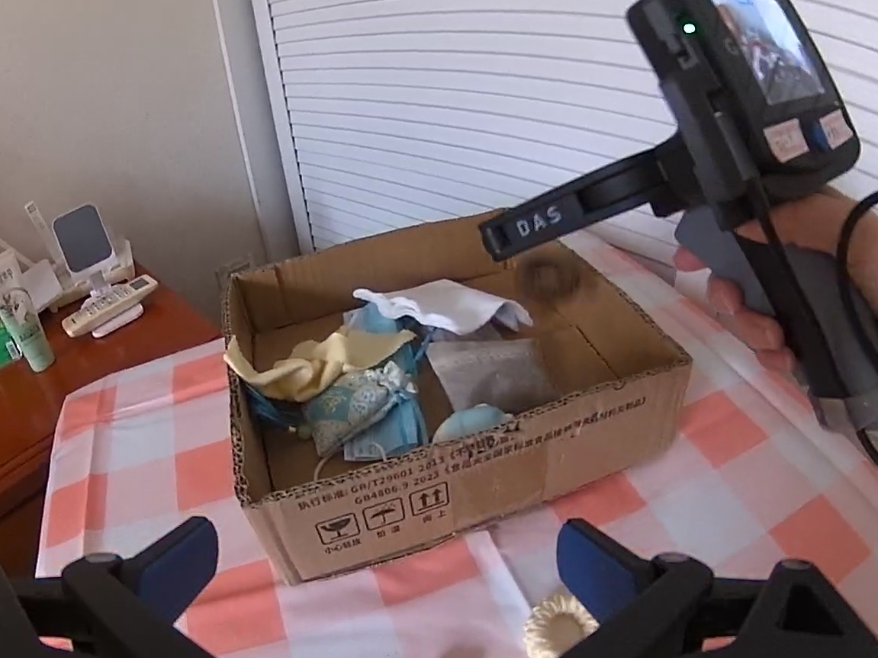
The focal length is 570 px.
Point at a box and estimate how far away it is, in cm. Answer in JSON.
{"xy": [498, 467], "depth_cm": 28.5}
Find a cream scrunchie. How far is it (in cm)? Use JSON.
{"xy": [557, 622], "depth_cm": 25.6}
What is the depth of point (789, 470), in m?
0.304
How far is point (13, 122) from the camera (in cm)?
66.4
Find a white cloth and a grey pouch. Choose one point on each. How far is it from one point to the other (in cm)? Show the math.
White cloth: at (447, 305), depth ~ 40.9 cm
Grey pouch: at (502, 374), depth ~ 35.4 cm
Gap in the image plane ~ 5.9 cm
Depth gap = 40.9 - 35.4 = 5.5 cm
Distance = sqrt(gap in the image plane**2 + depth gap**2) = sqrt(5.9**2 + 5.5**2) = 8.1 cm
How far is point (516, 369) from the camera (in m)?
0.357
